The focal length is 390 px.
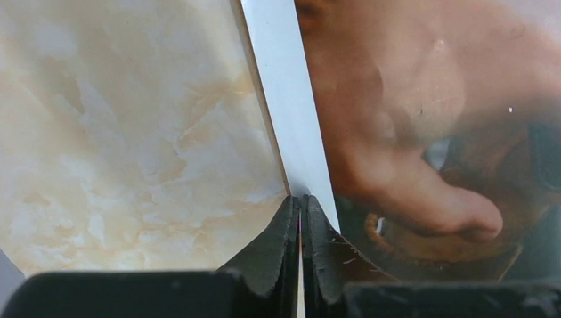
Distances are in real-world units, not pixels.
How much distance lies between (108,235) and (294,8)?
12.8cm

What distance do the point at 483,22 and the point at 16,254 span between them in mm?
222

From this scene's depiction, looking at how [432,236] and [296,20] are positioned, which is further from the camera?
[432,236]

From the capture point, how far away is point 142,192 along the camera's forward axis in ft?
0.538

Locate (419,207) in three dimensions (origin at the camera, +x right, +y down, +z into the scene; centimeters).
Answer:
(5.4, 1.9, 14.7)

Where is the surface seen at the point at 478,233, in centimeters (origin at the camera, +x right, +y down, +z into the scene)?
(7.9, 3.0, 14.8)

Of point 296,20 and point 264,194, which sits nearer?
point 296,20

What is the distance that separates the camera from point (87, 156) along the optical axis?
16.0 centimetres

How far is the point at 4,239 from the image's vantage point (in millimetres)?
186

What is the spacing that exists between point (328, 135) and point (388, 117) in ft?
0.074

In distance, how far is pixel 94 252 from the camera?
0.182m

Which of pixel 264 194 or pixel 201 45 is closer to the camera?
pixel 201 45

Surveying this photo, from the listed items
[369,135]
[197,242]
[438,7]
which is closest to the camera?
[438,7]

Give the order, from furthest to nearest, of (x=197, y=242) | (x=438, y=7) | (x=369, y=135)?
(x=197, y=242)
(x=369, y=135)
(x=438, y=7)

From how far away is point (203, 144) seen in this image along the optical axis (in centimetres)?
15.0

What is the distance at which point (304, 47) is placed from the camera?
12.8cm

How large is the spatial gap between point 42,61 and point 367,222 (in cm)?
13.7

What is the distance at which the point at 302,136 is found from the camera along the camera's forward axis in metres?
0.141

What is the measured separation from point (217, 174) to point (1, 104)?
8.9cm

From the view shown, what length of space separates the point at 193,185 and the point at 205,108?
3.4 centimetres

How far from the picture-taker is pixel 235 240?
16.7 cm

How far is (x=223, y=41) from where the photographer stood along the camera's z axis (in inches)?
5.21

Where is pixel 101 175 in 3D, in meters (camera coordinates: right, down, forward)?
(-0.074, 0.007, 0.163)
